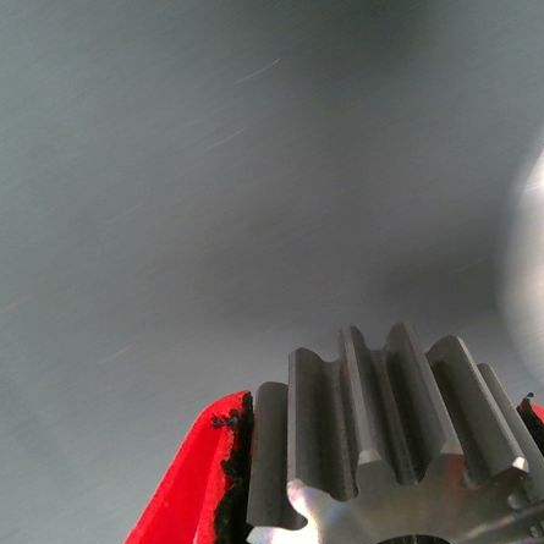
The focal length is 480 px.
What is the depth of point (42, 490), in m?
0.15
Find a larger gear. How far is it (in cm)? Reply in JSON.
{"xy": [400, 473], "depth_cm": 6.6}
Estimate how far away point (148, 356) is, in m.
0.13
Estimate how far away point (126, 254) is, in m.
0.11
